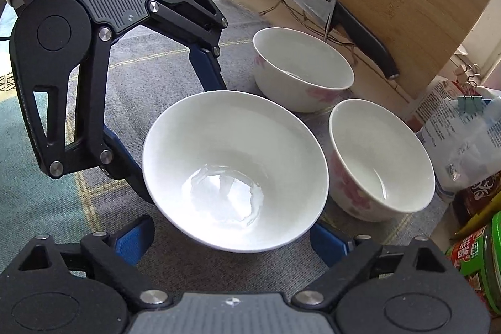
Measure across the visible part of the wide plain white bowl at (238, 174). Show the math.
True size ≈ 10.2 cm
Edge pixels: (143, 171), (327, 171)
Apparent size = 327 − 143 = 184 px
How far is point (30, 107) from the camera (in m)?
0.087
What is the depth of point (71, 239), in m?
0.147
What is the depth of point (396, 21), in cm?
25.0
